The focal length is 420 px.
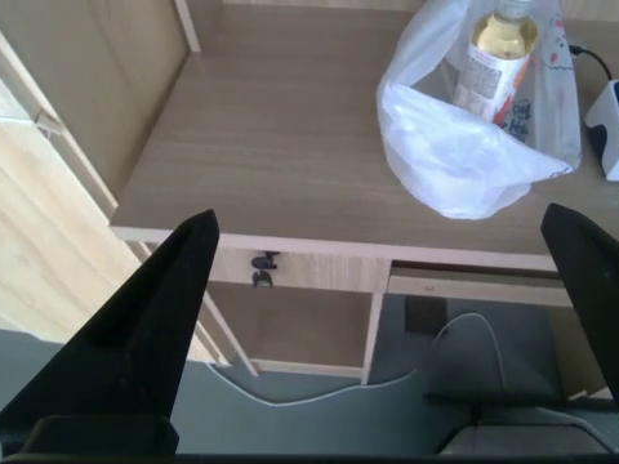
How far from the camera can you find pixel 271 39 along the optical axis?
27.46 inches

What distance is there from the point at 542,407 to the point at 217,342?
80.5cm

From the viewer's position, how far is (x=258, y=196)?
20.12 inches

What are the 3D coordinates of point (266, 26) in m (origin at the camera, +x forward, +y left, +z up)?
(0.720, 0.071, 0.339)

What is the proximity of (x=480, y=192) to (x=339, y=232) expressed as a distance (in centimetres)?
15.3

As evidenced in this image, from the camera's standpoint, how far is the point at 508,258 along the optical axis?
1.494 feet

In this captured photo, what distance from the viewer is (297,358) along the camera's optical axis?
1.002m

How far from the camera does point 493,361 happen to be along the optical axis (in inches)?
42.81

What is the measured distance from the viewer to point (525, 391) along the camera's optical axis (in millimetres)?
1040

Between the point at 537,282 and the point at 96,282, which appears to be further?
the point at 96,282

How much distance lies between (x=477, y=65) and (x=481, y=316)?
0.863 metres

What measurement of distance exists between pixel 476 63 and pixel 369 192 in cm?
18.6

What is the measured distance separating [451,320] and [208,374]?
66.7 centimetres

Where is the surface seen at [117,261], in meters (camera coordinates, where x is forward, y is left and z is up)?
(0.663, 0.288, -0.045)

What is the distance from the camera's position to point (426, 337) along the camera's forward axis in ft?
3.734

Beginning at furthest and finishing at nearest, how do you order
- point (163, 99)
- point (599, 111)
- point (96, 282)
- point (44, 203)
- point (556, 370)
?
point (556, 370)
point (96, 282)
point (163, 99)
point (44, 203)
point (599, 111)

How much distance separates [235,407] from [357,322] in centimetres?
37.0

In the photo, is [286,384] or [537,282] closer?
[537,282]

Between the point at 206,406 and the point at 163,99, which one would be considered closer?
the point at 163,99

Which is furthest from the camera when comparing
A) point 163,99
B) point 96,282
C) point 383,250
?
point 96,282

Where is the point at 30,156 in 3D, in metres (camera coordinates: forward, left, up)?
(0.486, 0.302, 0.081)

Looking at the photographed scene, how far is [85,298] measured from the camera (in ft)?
2.699

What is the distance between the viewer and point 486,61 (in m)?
0.458
